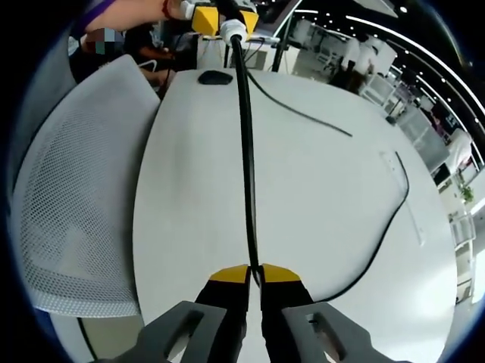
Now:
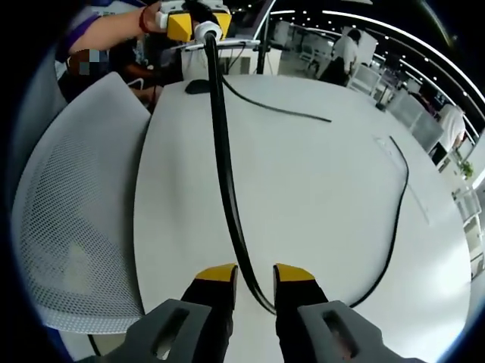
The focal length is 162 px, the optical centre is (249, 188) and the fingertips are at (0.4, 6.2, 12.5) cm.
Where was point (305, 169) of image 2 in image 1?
[308, 176]
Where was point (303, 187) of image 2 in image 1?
[304, 194]
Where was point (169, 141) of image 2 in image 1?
[178, 130]
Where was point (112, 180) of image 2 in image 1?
[116, 165]
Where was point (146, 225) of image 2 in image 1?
[146, 214]
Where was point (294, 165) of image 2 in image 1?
[298, 171]
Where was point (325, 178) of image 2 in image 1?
[326, 187]
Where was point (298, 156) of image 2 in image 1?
[304, 161]
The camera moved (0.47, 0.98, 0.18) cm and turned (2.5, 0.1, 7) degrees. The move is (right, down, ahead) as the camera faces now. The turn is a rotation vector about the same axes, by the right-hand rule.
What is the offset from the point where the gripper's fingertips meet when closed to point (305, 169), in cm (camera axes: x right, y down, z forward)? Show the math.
Match in image 1: (308, 176)
Lens distortion: small
With the camera's turn undone = (308, 176) rotated by (-2.5, -0.1, -7) degrees = (306, 176)
Shift in y = 176 − 169 = 7 px, too small to triangulate
Estimated depth ≈ 24.5 cm
Right of the camera ≈ 8.9 cm
Down from the camera ≈ -2.9 cm
Offset = (right, down, depth) − fingertips = (8.9, -2.9, 24.5) − (0.4, 6.2, 12.5) = (8.5, -9.1, 12.0) cm
Would closing now pinch that exact spot? no
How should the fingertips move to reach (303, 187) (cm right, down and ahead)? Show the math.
Match in image 1: (304, 194)
Lens distortion: small
With the camera's turn undone = (304, 194) rotated by (-2.5, -0.1, -7) degrees = (305, 194)
Shift in y = 194 − 187 = 7 px, too small to triangulate
Estimated depth ≈ 22.5 cm
Right of the camera ≈ 7.9 cm
Down from the camera ≈ 0.0 cm
Offset = (right, down, depth) − fingertips = (7.9, 0.0, 22.5) − (0.4, 6.2, 12.5) = (7.5, -6.2, 10.0) cm
Would closing now pinch that exact spot? no
